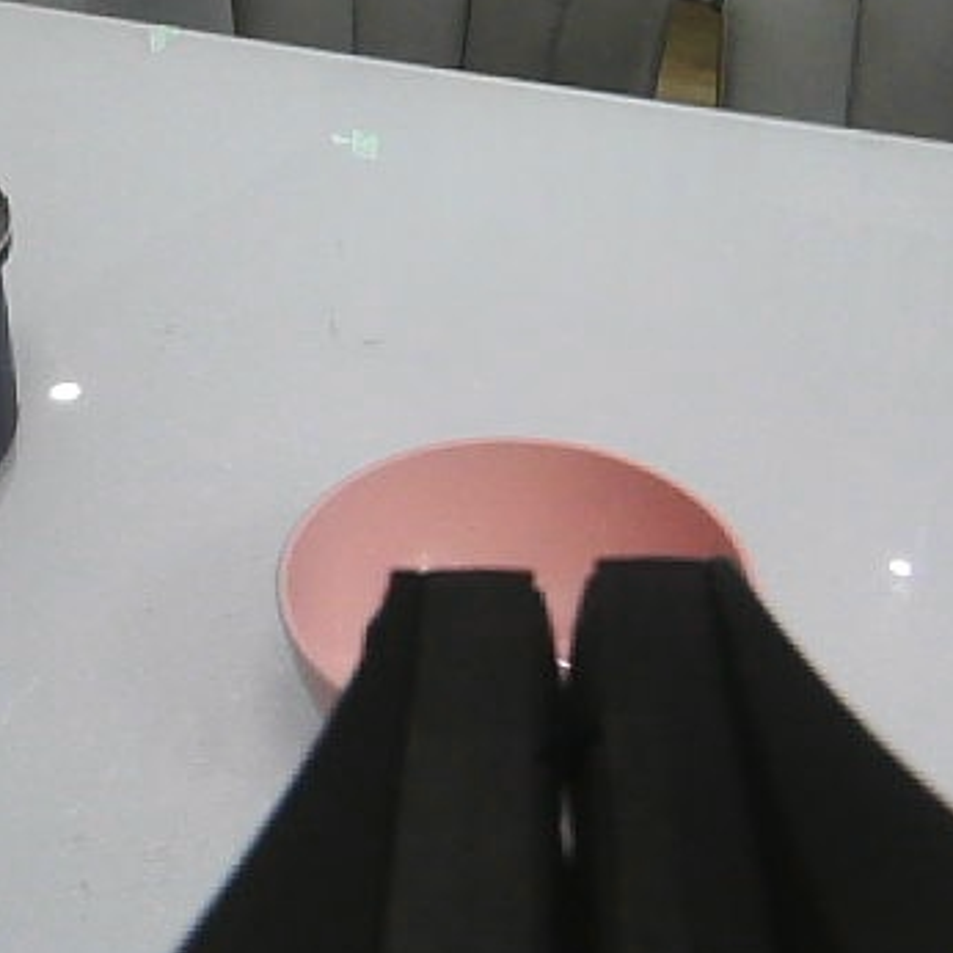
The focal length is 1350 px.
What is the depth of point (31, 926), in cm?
34.4
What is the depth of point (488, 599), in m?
0.104
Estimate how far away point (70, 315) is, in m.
0.625
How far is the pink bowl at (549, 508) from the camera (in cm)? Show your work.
True size ≈ 13.2 cm
Edges: (280, 595), (709, 509)
Size in pixels = √((709 − 280)² + (595 − 509)²) = 438 px
Depth = focal length × true size ÷ size in pixels = 1350 × 13.2 ÷ 438 = 40.7 cm
